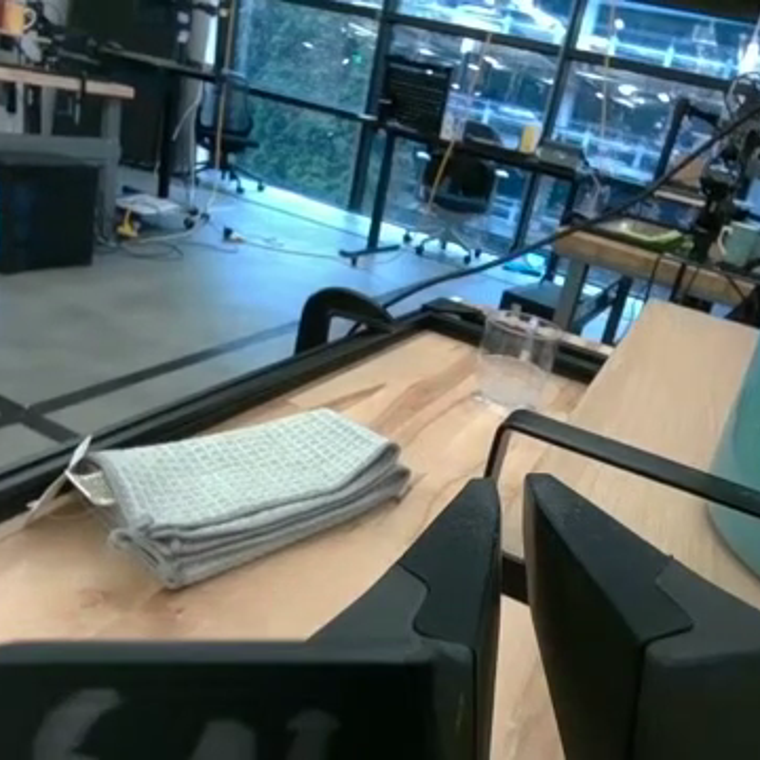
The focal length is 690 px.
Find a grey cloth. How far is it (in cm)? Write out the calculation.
Location: (210, 499)
Opposite edges: (111, 525), (401, 468)
Span in pixels = √((401 − 111)² + (525 − 468)²) = 296 px
Actual span ≈ 17.5 cm
Depth = focal length × actual span / span in pixels = 690 × 17.5 / 296 = 40.8 cm
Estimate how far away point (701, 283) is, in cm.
198.9
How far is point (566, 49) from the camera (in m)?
4.150
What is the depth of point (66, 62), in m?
3.415
